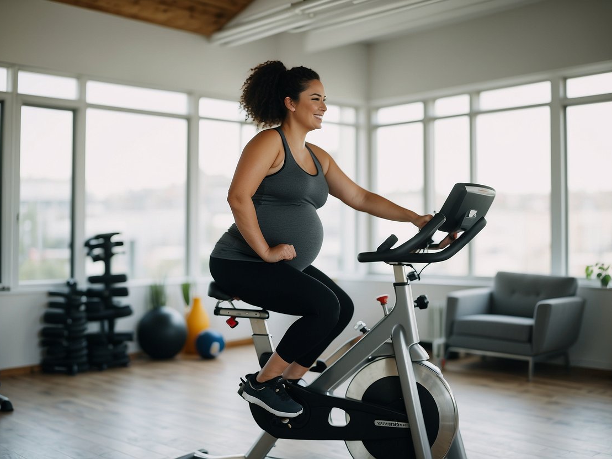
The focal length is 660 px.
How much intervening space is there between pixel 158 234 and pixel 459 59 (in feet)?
10.9

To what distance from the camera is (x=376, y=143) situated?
24.1 ft

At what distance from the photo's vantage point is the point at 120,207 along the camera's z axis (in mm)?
6014

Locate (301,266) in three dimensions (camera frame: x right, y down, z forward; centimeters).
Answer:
(-2, 14, 253)

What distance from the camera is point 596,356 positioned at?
5.27 meters

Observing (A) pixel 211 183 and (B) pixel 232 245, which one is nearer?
(B) pixel 232 245

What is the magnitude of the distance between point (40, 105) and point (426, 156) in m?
3.74

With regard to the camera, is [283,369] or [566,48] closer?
[283,369]

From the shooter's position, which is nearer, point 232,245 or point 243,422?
point 232,245

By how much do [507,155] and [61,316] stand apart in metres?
4.22

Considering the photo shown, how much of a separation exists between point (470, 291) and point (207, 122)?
300 cm

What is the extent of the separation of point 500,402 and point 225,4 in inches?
160

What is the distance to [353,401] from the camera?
253cm

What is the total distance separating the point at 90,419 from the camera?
386 centimetres

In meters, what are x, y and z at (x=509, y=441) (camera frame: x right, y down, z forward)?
(1.06, 1.10, 3.41)

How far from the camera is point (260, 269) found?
7.95 ft

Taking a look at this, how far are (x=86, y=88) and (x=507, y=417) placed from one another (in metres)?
4.27

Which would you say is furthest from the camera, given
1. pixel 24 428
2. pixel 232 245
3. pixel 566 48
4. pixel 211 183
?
pixel 211 183

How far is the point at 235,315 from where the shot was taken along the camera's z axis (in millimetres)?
2615

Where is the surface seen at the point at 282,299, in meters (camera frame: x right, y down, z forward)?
(-0.09, 0.26, 2.42)

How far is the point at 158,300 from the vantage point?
5.98 meters

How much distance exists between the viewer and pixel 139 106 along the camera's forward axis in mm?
6087

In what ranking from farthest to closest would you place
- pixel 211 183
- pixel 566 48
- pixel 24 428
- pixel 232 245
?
pixel 211 183
pixel 566 48
pixel 24 428
pixel 232 245
